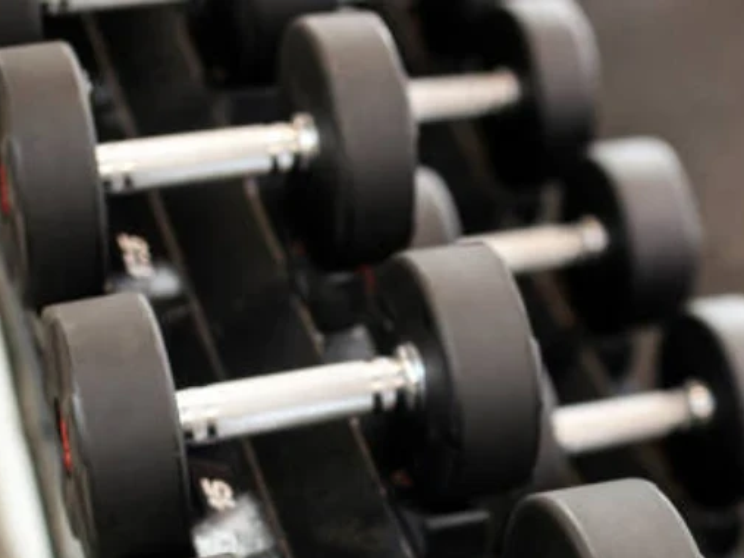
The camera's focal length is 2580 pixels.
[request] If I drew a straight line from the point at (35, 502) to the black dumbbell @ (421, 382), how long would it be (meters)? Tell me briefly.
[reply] Best guess: 0.33m.
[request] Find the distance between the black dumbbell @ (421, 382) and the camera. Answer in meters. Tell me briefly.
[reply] Close to 1.46m.
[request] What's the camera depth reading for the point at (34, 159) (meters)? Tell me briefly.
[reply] Maybe 1.44m.
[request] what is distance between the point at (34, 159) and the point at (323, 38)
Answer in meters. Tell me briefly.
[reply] 0.19m
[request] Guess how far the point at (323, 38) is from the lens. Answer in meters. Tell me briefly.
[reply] Around 1.52m.
